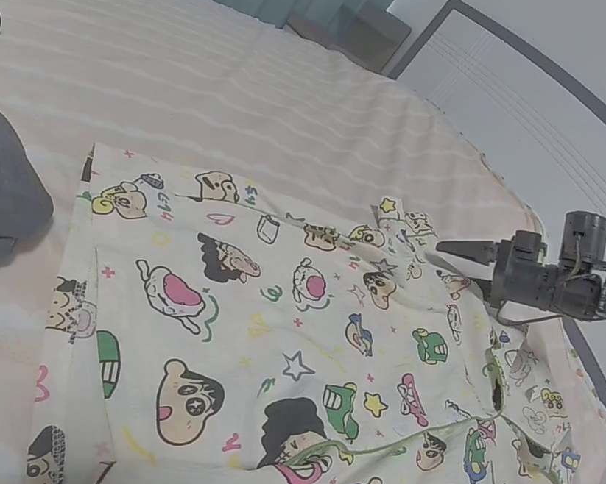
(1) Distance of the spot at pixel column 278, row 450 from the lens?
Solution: Approximately 0.195 m
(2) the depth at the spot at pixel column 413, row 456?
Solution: Approximately 0.267 m
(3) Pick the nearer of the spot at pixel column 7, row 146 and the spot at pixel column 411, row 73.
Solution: The spot at pixel column 7, row 146
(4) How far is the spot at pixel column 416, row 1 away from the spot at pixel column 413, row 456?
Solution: Approximately 1.834 m
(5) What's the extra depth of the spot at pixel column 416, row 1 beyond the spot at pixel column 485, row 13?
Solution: Approximately 0.269 m
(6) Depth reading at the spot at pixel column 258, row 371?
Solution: Approximately 0.227 m
